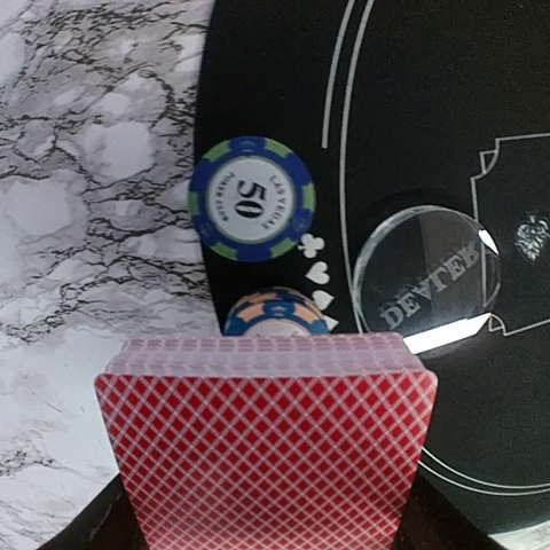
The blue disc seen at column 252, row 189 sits 11.7 cm from the camera.
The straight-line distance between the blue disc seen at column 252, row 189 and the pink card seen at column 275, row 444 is 7.7 cm.
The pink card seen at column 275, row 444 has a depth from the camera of 6.7 cm.
